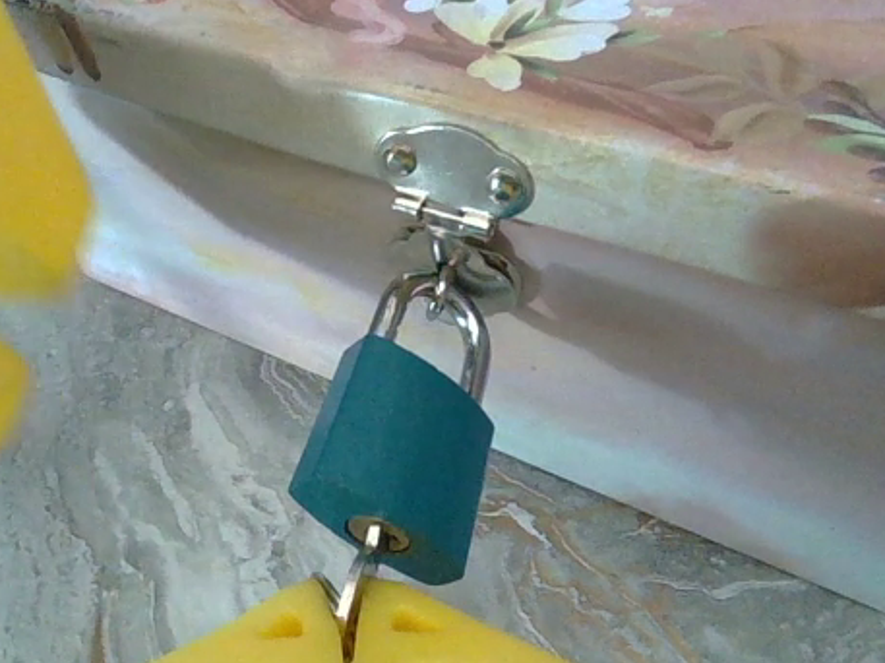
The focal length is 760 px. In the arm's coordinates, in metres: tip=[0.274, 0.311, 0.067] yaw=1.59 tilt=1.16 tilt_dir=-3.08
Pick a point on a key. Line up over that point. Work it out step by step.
Key: pixel (359, 584)
Spot straight below the gripper: (350, 628)
Gap right in the image ≈ 0.002 m
Gap up in the image ≈ 0.002 m
Image right, in the arm's axes = (cos(yaw), sin(yaw)) = (cos(1.59), sin(1.59)) = (-0.019, 1.000)
Image up, in the arm's axes = (-sin(yaw), cos(yaw)) = (-1.000, -0.019)
Move = gap right × image right + gap up × image up = 0.002 × (-0.019, 1.000) + 0.002 × (-1.000, -0.019) = (-0.002, 0.002) m
New position = tip + move = (0.274, 0.311) + (-0.002, 0.002) = (0.272, 0.313) m
Distance to move = √((-0.002)² + 0.002²) = 0.003 m
Lined up already (within 0.02 m)? 0.003 < 0.02, so yes
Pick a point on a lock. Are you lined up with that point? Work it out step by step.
Lock: pixel (397, 454)
Spot straight below the gripper: (350, 628)
Gap right in the image ≈ 0.007 m
Gap up in the image ≈ 0.015 m
Image right, in the arm's axes = (cos(yaw), sin(yaw)) = (cos(1.59), sin(1.59)) = (-0.019, 1.000)
Image up, in the arm's axes = (-sin(yaw), cos(yaw)) = (-1.000, -0.019)
Move = gap right × image right + gap up × image up = 0.007 × (-0.019, 1.000) + 0.015 × (-1.000, -0.019) = (-0.015, 0.007) m
New position = tip + move = (0.274, 0.311) + (-0.015, 0.007) = (0.259, 0.318) m
Distance to move = √((-0.015)² + 0.007²) = 0.017 m
Lined up (within 0.02 m)? 0.017 < 0.02, so yes
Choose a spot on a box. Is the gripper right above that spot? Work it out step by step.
Box: pixel (727, 92)
Spot straight below the gripper: (350, 628)
Gap right in the image ≈ 0.053 m
Gap up in the image ≈ 0.051 m
Image right, in the arm's axes = (cos(yaw), sin(yaw)) = (cos(1.59), sin(1.59)) = (-0.019, 1.000)
Image up, in the arm's axes = (-sin(yaw), cos(yaw)) = (-1.000, -0.019)
Move = gap right × image right + gap up × image up = 0.053 × (-0.019, 1.000) + 0.051 × (-1.000, -0.019) = (-0.052, 0.052) m
New position = tip + move = (0.274, 0.311) + (-0.052, 0.052) = (0.222, 0.363) m
Distance to move = √((-0.052)² + 0.052²) = 0.074 m
Lined up (within 0.02 m)? 0.074 ≥ 0.02, so no
